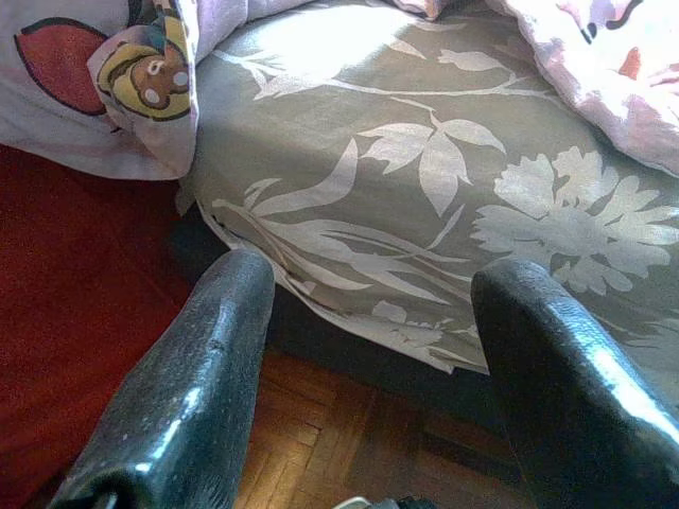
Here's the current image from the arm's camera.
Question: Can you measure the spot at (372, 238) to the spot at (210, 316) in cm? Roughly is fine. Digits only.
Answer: 26

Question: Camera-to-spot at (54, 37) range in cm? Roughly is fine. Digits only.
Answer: 28

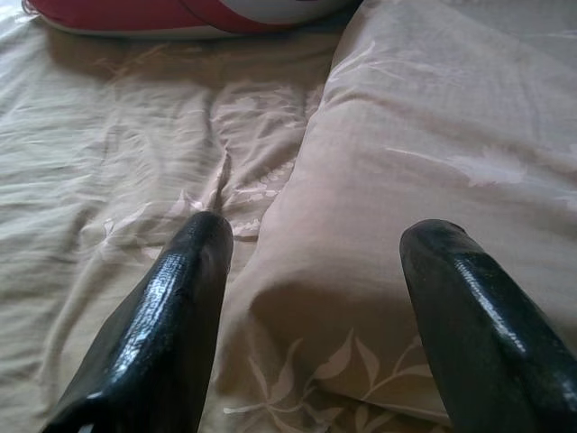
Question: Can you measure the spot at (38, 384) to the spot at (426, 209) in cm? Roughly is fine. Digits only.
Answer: 31

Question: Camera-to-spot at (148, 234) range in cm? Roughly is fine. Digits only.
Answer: 36

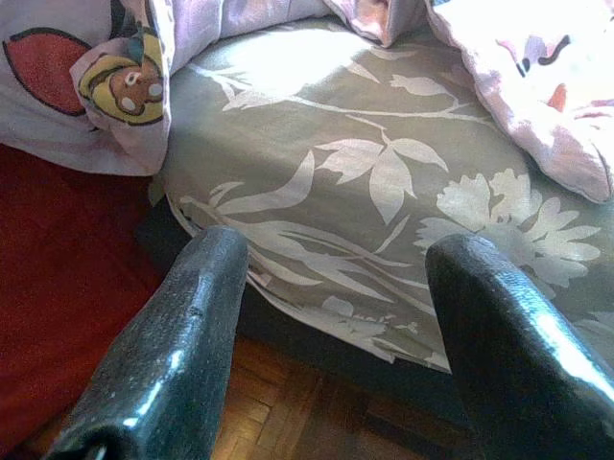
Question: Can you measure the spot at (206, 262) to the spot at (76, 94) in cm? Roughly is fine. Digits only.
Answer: 29

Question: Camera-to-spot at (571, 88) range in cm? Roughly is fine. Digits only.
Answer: 26

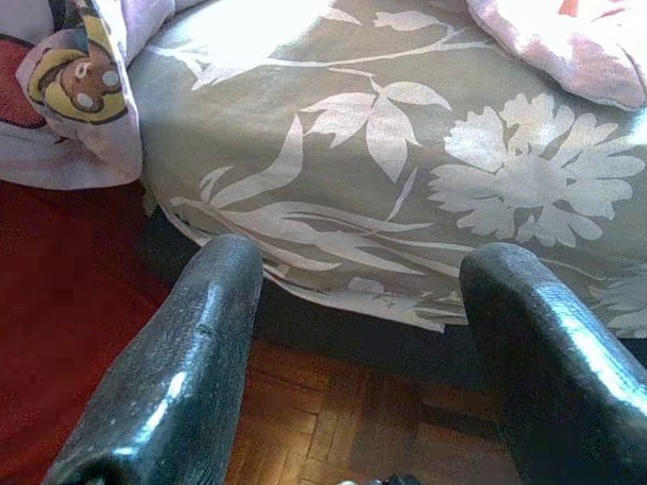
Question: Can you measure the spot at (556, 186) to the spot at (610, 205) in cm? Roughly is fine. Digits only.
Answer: 3

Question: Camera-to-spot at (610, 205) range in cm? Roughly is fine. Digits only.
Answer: 23

